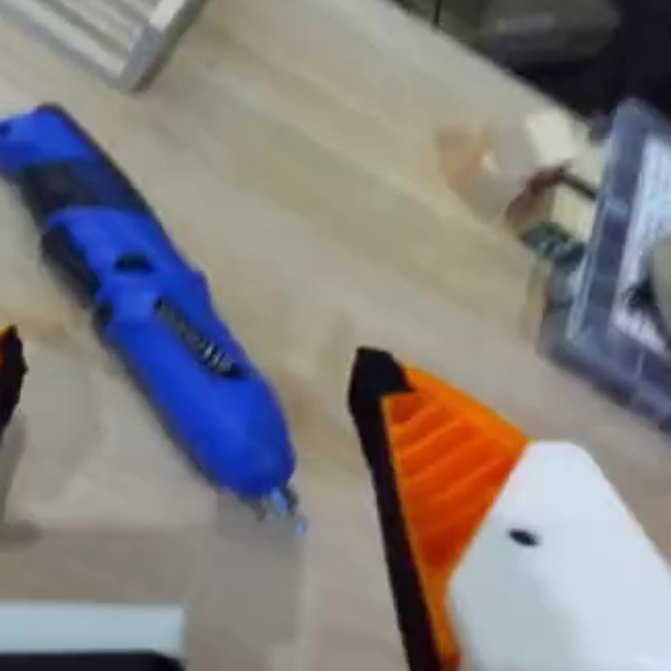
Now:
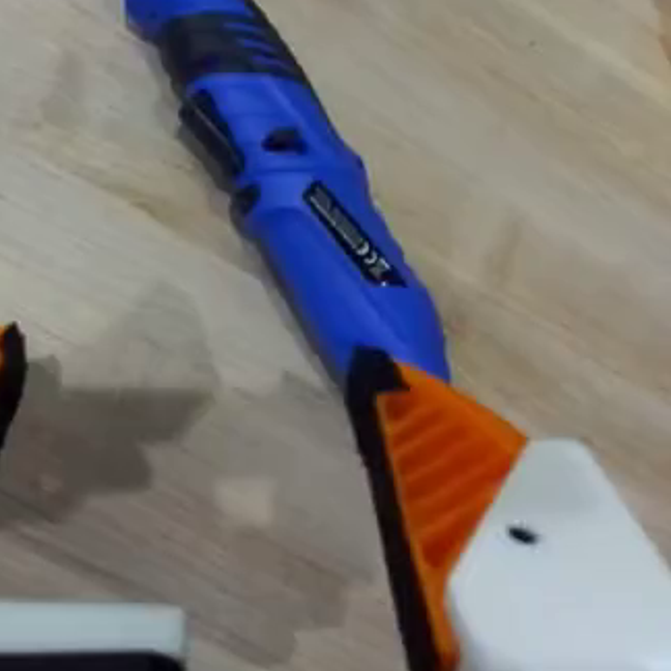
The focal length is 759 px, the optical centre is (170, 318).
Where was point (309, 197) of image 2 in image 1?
[158, 309]
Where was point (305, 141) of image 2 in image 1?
[151, 262]
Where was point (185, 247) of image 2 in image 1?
[53, 359]
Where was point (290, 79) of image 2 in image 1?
[135, 211]
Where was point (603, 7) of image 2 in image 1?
[392, 142]
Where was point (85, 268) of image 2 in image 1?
out of view
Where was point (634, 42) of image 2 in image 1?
[420, 169]
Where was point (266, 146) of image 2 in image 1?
[117, 268]
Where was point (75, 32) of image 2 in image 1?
out of view
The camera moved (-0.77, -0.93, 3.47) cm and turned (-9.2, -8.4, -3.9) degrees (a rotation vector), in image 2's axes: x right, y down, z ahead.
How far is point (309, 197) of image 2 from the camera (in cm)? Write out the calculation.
Same point in image 1: (158, 309)
Lens distortion: small
With the camera's turn undone = (158, 309) rotated by (9.2, 8.4, 3.9) degrees = (276, 188)
Disparity in x = 276 − 309 = -33 px
Pixels from centre = 276 − 170 = 106 px
Depth = (focal length × move right − pixels from centre × move ahead) ÷ disparity = (759 × (-0.77) − 106 × 3.47) ÷ (-33) = (-584.43 − 367.82) ÷ (-33) = -952.25 ÷ (-33) = 28.9 cm
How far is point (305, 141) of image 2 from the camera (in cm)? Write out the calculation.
Same point in image 1: (151, 262)
Lens distortion: small
With the camera's turn undone = (151, 262) rotated by (9.2, 8.4, 3.9) degrees = (272, 139)
Disparity in x = 272 − 305 = -33 px
Pixels from centre = 272 − 170 = 102 px
Depth = (focal length × move right − pixels from centre × move ahead) ÷ disparity = (759 × (-0.77) − 102 × 3.47) ÷ (-33) = (-584.43 − 353.94) ÷ (-33) = -938.37 ÷ (-33) = 28.4 cm
